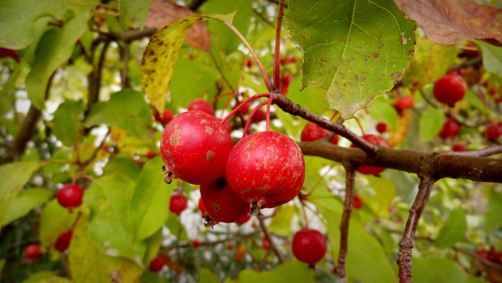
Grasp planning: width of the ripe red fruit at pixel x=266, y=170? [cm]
2.4 cm
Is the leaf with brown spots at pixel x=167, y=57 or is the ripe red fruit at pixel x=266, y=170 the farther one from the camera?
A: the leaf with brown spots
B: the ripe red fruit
A
